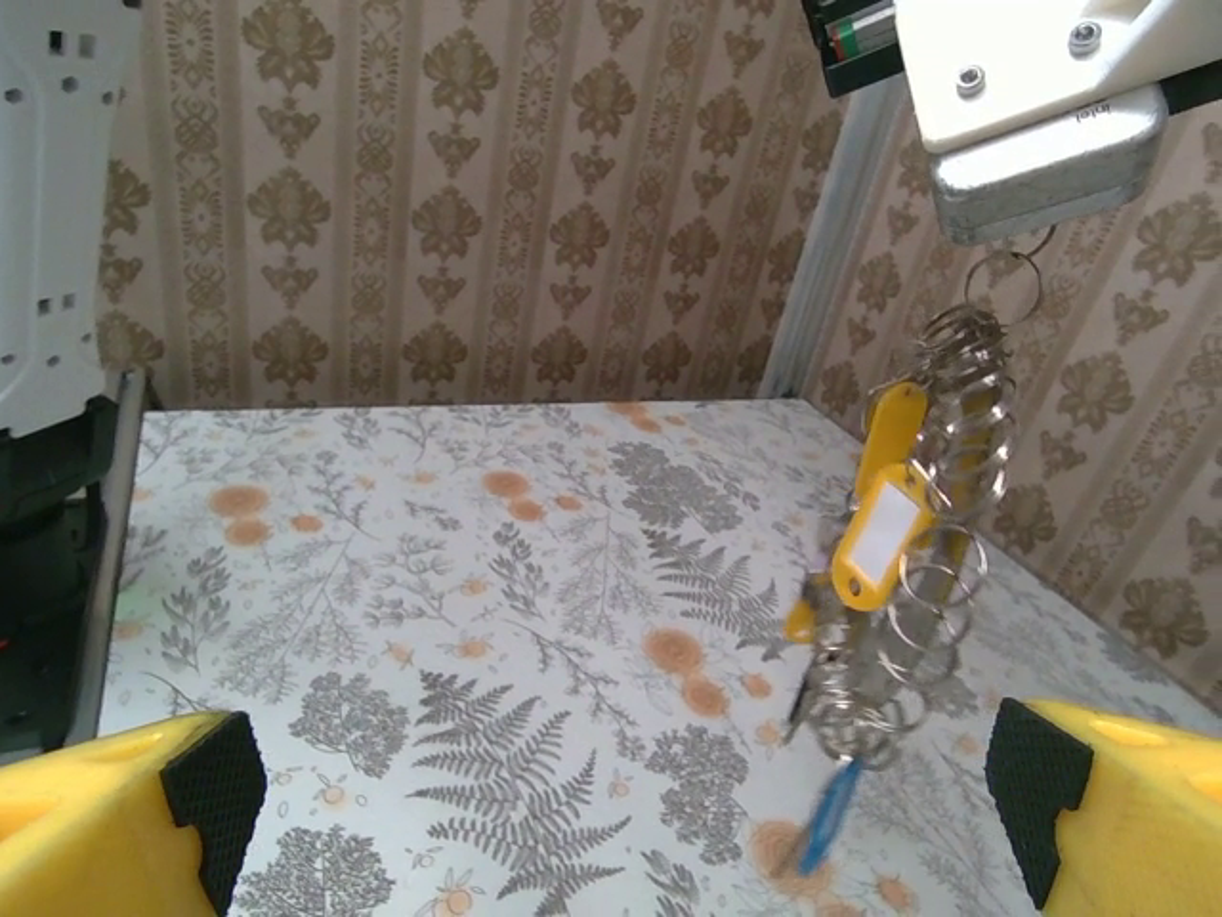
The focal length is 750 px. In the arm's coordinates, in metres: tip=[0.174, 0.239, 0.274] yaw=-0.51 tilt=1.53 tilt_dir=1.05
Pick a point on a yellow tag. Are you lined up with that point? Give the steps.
Yellow tag: at (875, 526)
Going straight down, the gripper lands: below the image
Gap right in the image: about 0.083 m
Gap up in the image: about 0.118 m
Image right, in the arm's axes = (cos(yaw), sin(yaw)) = (cos(-0.51), sin(-0.51)) = (0.873, -0.488)
Image up, in the arm's axes = (-sin(yaw), cos(yaw)) = (0.488, 0.873)
Move = gap right * image right + gap up * image up = 0.083 * (0.873, -0.488) + 0.118 * (0.488, 0.873) = (0.130, 0.063) m
Goal = tip + move = (0.174, 0.239) + (0.130, 0.063) = (0.304, 0.302) m
Length of the move = sqrt(0.130^2 + 0.063^2) = 0.144 m
Lined up (within 0.02 m)? 0.144 >= 0.02, so no
